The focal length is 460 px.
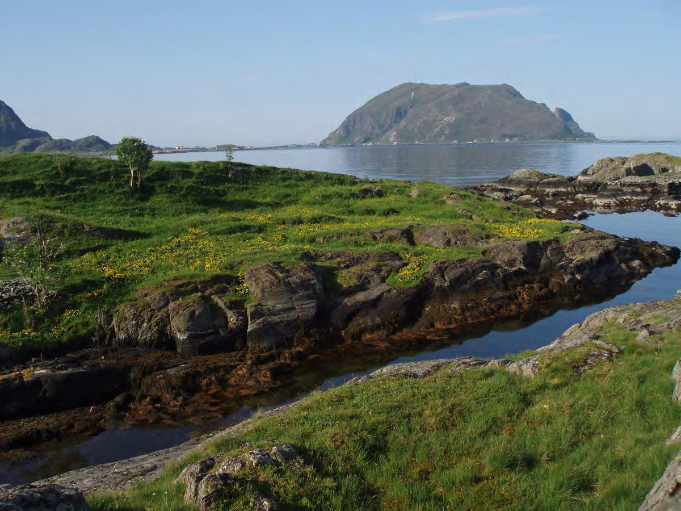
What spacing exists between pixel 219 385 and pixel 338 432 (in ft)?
48.6

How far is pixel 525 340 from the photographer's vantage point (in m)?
32.0

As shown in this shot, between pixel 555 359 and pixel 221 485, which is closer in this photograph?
pixel 221 485

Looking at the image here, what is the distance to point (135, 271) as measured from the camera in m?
33.8

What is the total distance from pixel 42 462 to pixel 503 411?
18.8m

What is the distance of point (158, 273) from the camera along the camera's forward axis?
33750 mm

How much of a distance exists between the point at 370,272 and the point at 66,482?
78.0ft

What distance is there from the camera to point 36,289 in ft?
94.3

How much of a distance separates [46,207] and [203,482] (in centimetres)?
4738

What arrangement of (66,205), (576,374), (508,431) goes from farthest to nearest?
(66,205)
(576,374)
(508,431)

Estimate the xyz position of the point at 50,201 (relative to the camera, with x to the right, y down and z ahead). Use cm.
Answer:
(-3101, -580, 4944)

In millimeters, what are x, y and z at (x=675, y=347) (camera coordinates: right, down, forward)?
(11926, 3262, 16438)

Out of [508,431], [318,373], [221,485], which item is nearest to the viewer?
[221,485]

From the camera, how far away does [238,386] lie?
25.7 m

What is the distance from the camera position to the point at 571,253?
4353 centimetres

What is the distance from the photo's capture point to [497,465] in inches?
419

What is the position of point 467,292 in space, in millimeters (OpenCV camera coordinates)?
(10015, 2890, 36469)

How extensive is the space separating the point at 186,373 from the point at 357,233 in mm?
22606

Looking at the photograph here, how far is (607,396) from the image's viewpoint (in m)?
13.5

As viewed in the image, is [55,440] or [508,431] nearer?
[508,431]

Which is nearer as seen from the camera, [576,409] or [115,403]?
[576,409]

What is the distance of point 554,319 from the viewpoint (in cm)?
3547

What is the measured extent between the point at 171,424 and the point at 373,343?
45.3 feet
